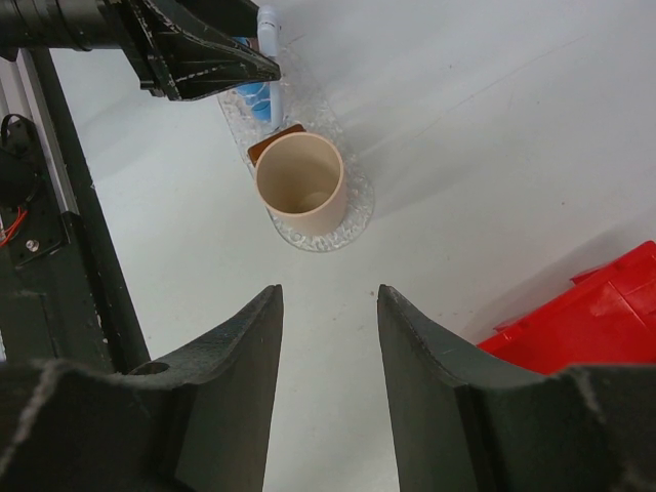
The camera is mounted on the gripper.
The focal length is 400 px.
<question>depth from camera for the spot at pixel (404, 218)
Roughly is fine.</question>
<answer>433 mm.</answer>
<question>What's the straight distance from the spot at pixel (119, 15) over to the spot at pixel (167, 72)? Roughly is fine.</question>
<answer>43 mm.</answer>
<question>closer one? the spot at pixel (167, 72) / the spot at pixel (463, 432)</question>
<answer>The spot at pixel (463, 432).</answer>
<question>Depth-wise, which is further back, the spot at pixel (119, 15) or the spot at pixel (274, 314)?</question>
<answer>The spot at pixel (119, 15).</answer>
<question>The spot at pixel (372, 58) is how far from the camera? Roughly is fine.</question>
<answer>486 mm.</answer>
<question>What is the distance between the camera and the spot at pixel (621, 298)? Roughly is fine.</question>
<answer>379 mm.</answer>
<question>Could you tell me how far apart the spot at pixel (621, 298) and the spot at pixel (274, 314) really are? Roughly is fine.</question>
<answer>389 mm.</answer>
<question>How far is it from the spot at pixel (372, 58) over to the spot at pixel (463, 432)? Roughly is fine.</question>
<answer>502 mm.</answer>
